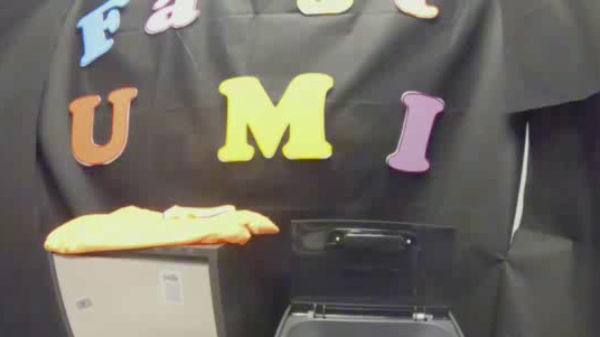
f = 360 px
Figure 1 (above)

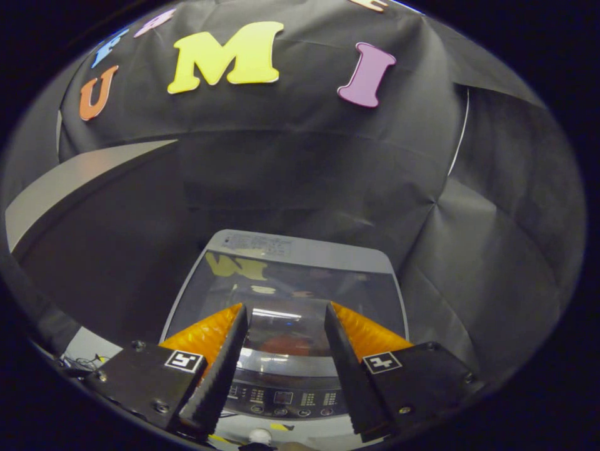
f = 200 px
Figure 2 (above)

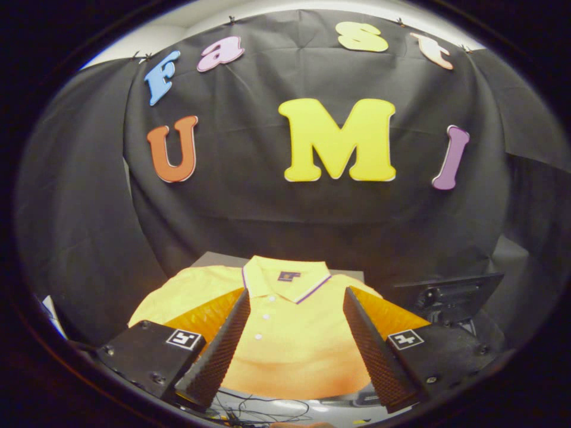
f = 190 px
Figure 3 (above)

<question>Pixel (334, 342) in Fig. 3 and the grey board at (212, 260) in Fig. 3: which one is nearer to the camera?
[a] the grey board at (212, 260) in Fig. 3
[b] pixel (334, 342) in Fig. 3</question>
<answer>[b]</answer>
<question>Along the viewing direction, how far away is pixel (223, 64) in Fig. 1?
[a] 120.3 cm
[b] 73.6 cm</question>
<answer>[a]</answer>
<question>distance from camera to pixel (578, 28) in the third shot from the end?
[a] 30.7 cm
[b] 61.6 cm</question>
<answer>[b]</answer>
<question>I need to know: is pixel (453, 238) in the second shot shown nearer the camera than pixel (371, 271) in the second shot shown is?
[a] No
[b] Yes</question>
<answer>[a]</answer>
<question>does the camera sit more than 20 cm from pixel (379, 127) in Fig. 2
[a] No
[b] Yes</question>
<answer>[b]</answer>
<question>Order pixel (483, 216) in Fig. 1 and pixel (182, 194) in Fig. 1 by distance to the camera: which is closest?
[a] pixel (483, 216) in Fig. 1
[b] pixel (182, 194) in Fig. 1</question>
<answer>[a]</answer>
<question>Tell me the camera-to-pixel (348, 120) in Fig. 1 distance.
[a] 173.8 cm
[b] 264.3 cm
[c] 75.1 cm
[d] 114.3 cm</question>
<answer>[d]</answer>
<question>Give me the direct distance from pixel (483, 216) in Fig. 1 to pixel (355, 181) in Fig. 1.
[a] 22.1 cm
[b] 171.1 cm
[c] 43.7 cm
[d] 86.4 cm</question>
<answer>[c]</answer>
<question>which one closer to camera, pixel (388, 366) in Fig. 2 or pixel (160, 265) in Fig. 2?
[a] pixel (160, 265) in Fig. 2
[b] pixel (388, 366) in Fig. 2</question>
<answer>[b]</answer>
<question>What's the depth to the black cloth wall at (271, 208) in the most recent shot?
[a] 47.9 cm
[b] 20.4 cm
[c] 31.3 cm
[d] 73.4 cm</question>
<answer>[d]</answer>
